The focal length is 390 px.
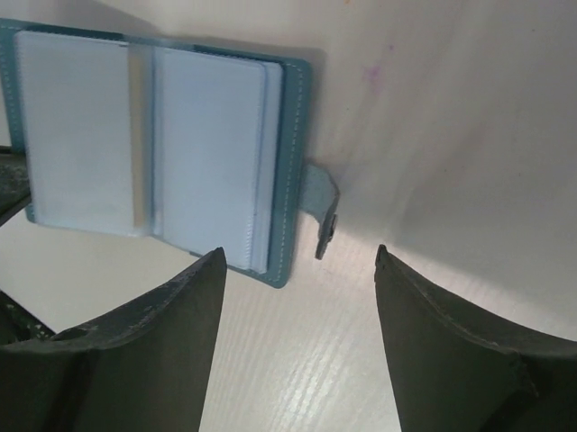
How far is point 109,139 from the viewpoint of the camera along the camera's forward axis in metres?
0.189

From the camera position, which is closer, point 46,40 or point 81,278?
point 46,40

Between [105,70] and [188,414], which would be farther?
[105,70]

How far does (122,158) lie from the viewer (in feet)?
0.627

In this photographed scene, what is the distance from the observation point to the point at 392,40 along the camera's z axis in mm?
136

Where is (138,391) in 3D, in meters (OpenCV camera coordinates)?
(-0.027, 0.032, 0.071)

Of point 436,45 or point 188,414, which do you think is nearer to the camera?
point 188,414

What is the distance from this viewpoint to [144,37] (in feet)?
0.609

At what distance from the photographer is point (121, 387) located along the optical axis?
0.064m

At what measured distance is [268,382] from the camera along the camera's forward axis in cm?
21.5

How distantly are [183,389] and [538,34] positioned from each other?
0.145 metres

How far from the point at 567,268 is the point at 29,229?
12.59 inches

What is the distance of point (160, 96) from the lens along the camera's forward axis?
181 millimetres

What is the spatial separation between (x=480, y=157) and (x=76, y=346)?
131 millimetres

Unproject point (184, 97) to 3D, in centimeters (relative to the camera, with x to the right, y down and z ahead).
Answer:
(-4.6, -5.3, 17.5)

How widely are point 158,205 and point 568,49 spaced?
0.595ft

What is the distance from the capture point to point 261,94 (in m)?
0.159
